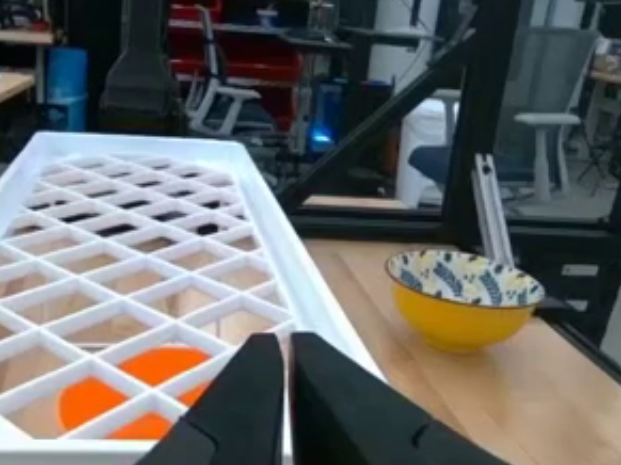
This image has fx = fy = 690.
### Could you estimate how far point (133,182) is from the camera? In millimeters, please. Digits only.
399

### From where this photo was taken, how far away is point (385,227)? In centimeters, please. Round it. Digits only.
82

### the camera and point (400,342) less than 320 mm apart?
Nope.

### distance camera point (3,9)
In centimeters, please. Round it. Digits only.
444

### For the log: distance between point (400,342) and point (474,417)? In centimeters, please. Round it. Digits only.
11

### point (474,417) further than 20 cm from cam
Yep.

